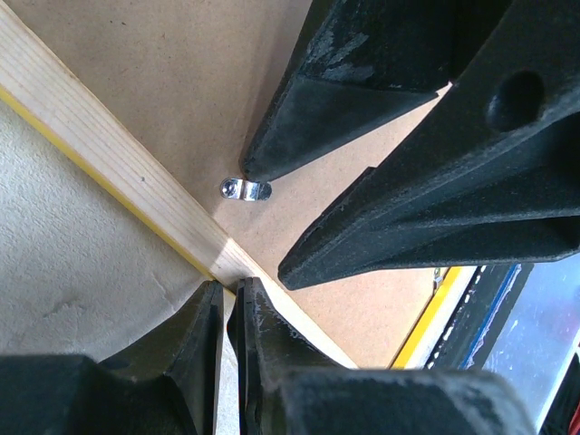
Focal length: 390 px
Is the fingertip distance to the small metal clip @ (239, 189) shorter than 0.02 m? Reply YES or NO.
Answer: NO
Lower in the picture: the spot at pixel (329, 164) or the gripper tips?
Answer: the gripper tips
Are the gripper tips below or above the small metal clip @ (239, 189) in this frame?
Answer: below
